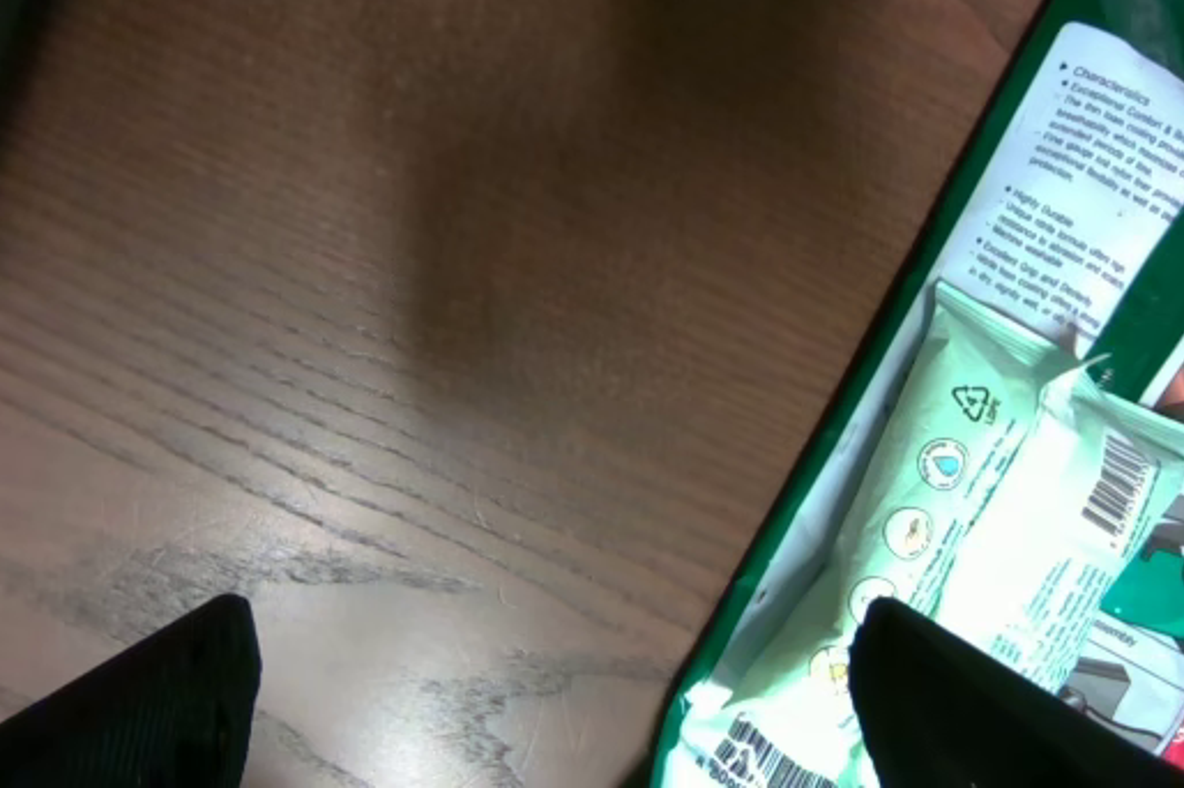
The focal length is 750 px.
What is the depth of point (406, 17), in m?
0.18
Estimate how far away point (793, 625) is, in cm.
19.4
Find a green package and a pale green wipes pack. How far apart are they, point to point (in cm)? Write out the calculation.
Green package: pixel (1104, 224), depth ≈ 19.5 cm
Pale green wipes pack: pixel (1028, 473), depth ≈ 18.4 cm
Difference in the image plane ≈ 7.0 cm
Depth difference = 19.5 - 18.4 = 1.1 cm
Distance = √(difference in the image plane² + depth difference²) = √(7.0² + 1.1²) = 7.1 cm
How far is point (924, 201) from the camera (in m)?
0.20
